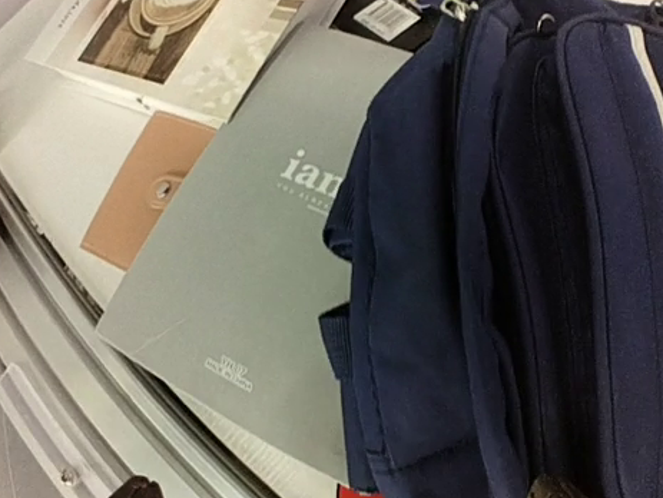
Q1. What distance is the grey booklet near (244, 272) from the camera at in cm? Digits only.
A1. 23.6

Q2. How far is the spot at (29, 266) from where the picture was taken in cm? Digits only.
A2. 29.9

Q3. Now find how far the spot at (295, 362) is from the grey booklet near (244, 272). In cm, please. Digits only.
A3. 5.1

